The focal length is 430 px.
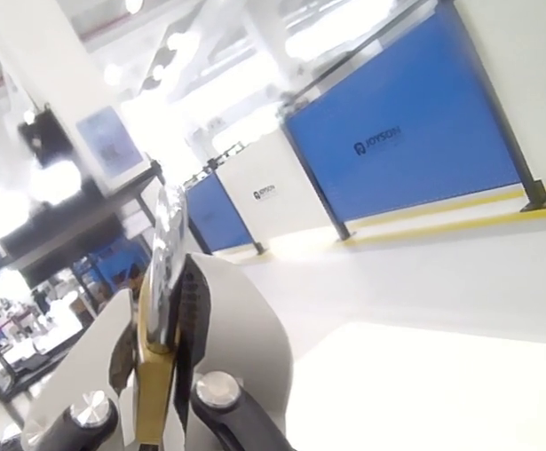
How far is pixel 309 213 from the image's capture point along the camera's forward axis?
3589 millimetres

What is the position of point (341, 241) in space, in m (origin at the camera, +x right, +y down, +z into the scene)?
(0.517, 0.121, 3.558)

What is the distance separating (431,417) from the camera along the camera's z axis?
478 millimetres

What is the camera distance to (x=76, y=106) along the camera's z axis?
304.2 cm

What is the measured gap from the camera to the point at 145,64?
18.980 feet

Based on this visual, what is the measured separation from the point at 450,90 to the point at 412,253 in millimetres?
839

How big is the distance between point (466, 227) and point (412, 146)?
547 mm

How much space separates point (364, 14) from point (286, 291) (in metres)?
4.91

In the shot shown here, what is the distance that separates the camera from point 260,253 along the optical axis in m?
4.50

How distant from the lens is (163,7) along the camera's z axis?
17.882 ft

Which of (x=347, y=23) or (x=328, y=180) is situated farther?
(x=347, y=23)

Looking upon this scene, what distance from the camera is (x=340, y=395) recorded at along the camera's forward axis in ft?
1.95

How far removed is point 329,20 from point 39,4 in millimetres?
4561

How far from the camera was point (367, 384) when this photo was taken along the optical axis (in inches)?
23.11

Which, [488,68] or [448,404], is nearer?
[448,404]

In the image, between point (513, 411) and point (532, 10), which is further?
point (532, 10)

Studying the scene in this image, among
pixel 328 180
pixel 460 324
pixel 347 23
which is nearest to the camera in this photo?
pixel 460 324

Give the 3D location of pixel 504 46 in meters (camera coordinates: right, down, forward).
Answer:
(0.969, -0.752, 2.171)

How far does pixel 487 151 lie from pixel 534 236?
1.789ft

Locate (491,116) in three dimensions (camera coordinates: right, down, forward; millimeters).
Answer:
(1007, -500, 2358)

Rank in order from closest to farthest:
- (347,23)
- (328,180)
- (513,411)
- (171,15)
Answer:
1. (513,411)
2. (328,180)
3. (171,15)
4. (347,23)

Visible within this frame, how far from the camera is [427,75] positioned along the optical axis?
2466 mm

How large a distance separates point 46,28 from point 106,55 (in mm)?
2631
